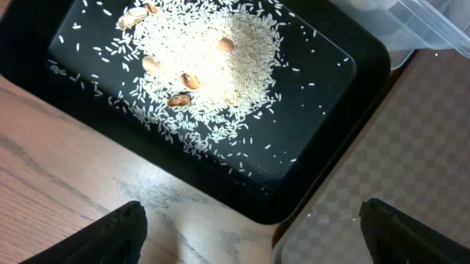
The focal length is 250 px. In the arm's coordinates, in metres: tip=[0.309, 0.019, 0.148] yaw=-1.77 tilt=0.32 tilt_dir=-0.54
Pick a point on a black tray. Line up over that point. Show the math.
Black tray: at (266, 194)
Spot straight below the gripper: (233, 134)
Gap right in the image ≈ 0.034 m
Gap up in the image ≈ -0.063 m
Image right, in the arm's axes = (cos(yaw), sin(yaw)) = (cos(-1.77), sin(-1.77)) = (-0.198, -0.980)
Image up, in the arm's axes = (-sin(yaw), cos(yaw)) = (0.980, -0.198)
Move = gap right × image right + gap up × image up = 0.034 × (-0.198, -0.980) + (-0.063) × (0.980, -0.198) = (-0.068, -0.021) m
New position = tip + move = (0.309, 0.019) + (-0.068, -0.021) = (0.241, -0.002) m
Length of the move = √((-0.068)² + (-0.021)²) = 0.071 m
Lined up before the move (within 0.02 m)? 0.071 ≥ 0.02, so no
